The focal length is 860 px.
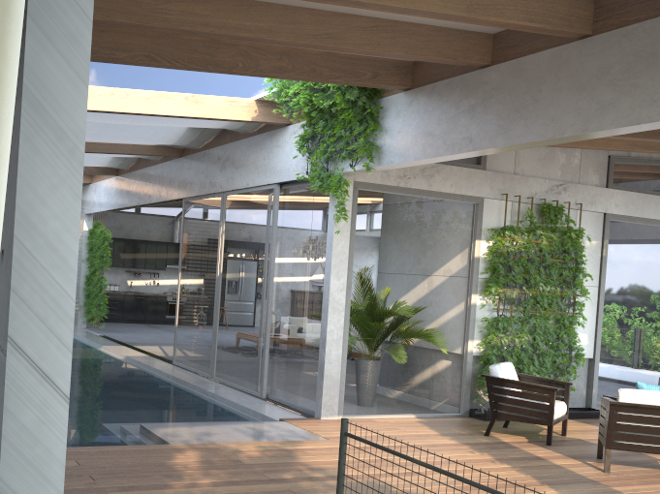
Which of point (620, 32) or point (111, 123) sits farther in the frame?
point (111, 123)

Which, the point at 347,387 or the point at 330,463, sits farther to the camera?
the point at 347,387

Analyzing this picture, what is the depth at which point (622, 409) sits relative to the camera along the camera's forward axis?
7.57m

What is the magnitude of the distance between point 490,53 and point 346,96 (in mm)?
1726

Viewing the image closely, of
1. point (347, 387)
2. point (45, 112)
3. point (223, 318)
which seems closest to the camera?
point (45, 112)

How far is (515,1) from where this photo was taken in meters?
5.96

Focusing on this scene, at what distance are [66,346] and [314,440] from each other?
256 inches

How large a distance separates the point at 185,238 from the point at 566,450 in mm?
7433

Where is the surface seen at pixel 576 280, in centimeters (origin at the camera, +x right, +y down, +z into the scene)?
(307, 42, 1084)

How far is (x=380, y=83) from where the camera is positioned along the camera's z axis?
8.16 meters

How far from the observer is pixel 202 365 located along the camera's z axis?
42.0 feet

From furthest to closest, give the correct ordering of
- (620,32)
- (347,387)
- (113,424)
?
(347,387) > (113,424) > (620,32)

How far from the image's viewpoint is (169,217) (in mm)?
24265

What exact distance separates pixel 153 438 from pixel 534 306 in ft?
16.6

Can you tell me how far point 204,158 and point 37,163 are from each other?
38.1 feet

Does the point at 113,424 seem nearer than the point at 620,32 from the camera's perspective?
No

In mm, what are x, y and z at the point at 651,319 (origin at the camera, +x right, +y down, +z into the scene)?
(4396, 993, 11852)

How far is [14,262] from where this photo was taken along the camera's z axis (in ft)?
5.91

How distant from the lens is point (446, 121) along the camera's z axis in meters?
7.74

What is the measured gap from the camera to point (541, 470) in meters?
7.50

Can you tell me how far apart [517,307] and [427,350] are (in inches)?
51.1

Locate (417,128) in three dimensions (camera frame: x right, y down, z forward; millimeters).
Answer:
(813, -1106, 8143)

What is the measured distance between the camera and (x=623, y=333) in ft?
38.1
